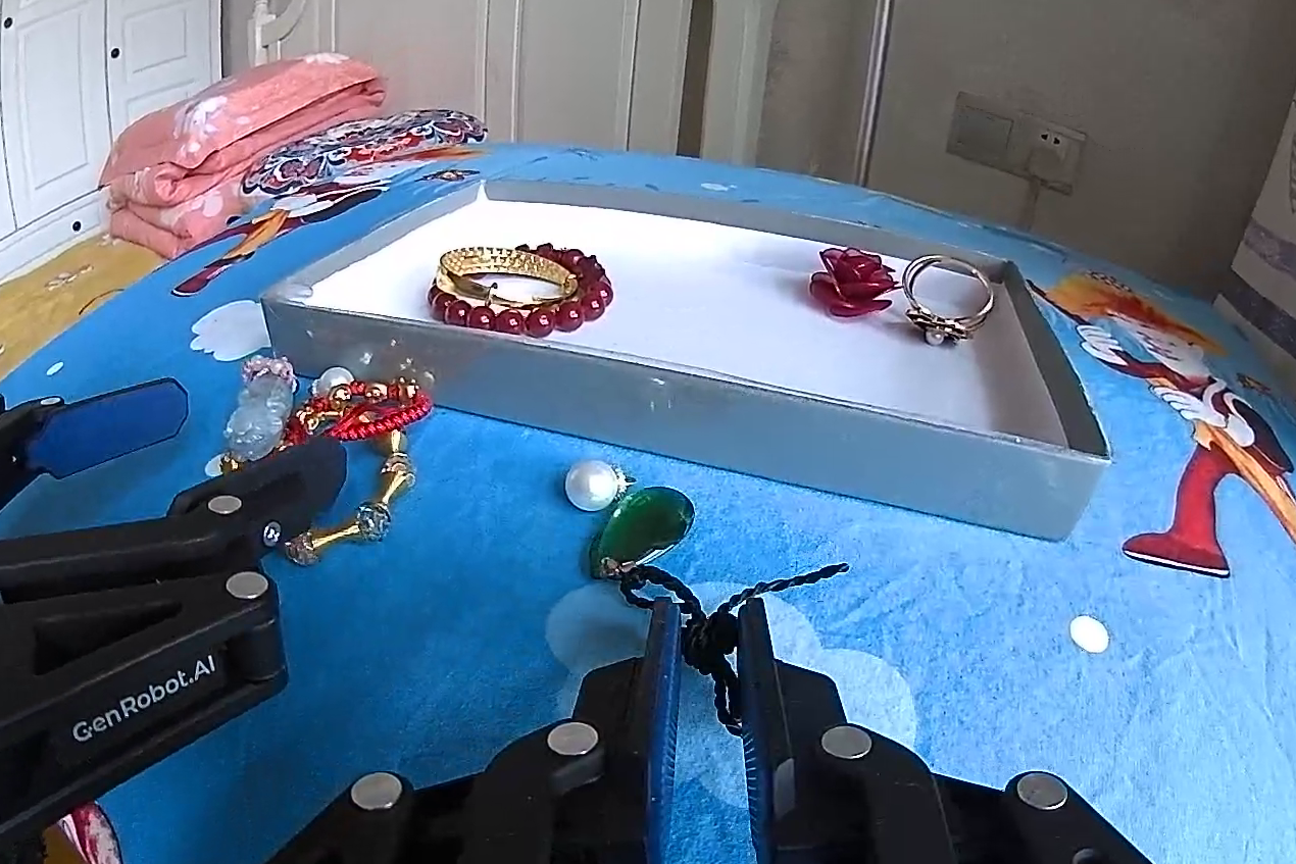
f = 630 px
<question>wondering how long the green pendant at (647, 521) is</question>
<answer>Roughly 0.031 m.</answer>
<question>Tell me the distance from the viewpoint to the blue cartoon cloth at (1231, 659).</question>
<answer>Roughly 0.136 m.</answer>
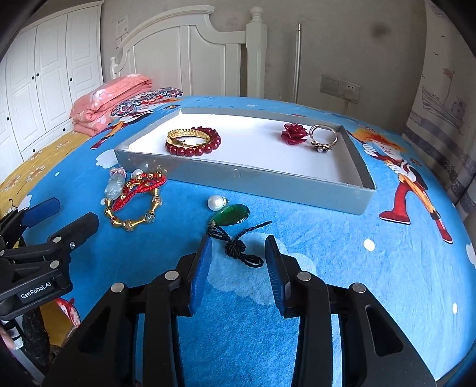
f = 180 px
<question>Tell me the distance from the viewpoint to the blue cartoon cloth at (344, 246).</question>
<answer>Roughly 0.130 m.</answer>
